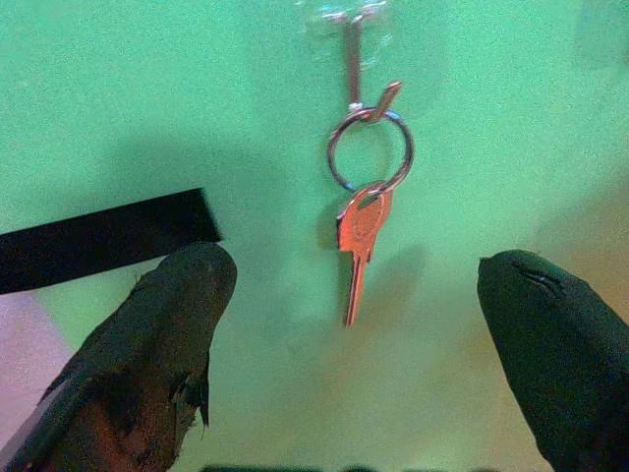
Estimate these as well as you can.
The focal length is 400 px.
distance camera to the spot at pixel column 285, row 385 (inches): 5.8
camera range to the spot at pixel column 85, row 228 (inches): 4.1
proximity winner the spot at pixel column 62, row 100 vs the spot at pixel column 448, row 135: spot at pixel column 62, row 100
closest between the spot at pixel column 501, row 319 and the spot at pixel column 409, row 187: spot at pixel column 501, row 319
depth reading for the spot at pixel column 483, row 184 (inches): 5.2
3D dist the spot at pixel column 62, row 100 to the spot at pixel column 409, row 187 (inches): 3.7
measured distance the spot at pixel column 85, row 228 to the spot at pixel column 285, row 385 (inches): 3.4
